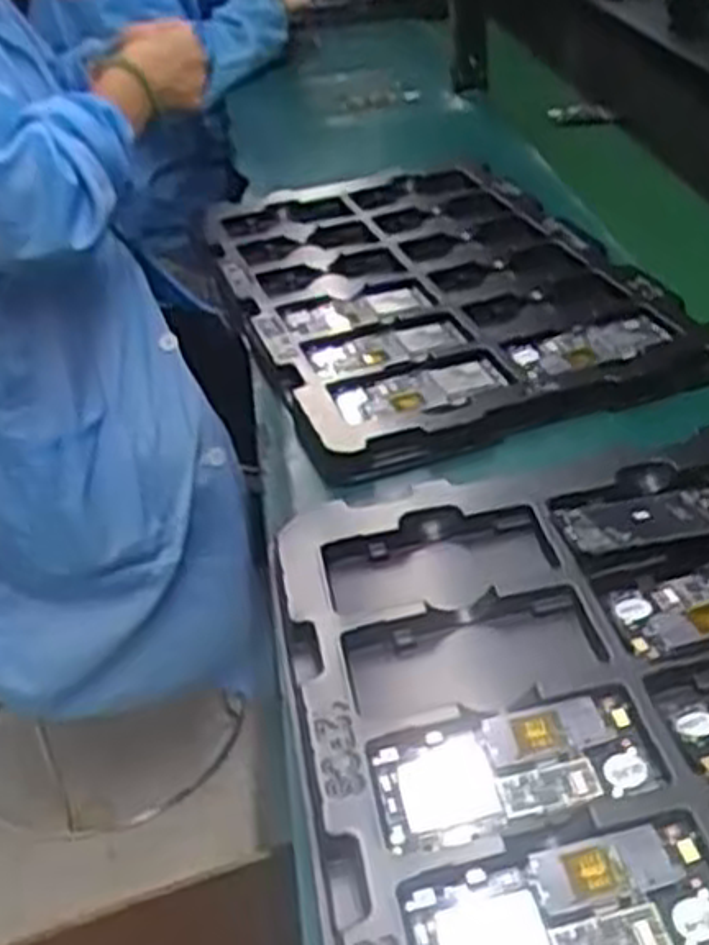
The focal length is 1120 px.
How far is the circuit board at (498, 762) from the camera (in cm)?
52.1
